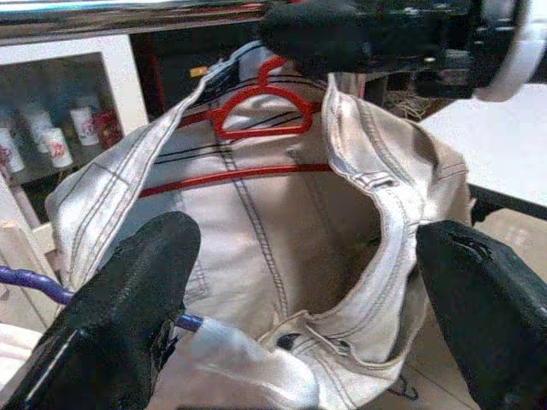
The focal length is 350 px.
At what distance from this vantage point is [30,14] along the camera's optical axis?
0.122 m

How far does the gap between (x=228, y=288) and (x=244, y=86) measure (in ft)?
0.576

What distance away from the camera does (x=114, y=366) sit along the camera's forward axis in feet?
0.199

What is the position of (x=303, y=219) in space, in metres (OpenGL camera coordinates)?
(0.025, -0.009, -0.292)

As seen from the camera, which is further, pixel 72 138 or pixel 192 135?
pixel 72 138

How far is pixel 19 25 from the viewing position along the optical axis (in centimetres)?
12.1

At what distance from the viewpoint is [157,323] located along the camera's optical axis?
74mm

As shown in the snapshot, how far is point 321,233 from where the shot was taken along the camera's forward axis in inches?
11.76

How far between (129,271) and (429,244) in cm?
7.6

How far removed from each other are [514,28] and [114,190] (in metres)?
0.218

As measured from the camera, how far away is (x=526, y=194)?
1.159 ft

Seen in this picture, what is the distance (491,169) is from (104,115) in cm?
73.6

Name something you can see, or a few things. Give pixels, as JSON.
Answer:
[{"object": "red hanger", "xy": [261, 106]}]

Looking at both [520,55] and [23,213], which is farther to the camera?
[23,213]

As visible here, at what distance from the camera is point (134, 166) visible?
21.4 cm

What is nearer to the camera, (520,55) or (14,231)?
(520,55)

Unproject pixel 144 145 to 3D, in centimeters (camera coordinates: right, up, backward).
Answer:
(-8.1, 3.9, -21.6)

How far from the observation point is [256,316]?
1.054ft
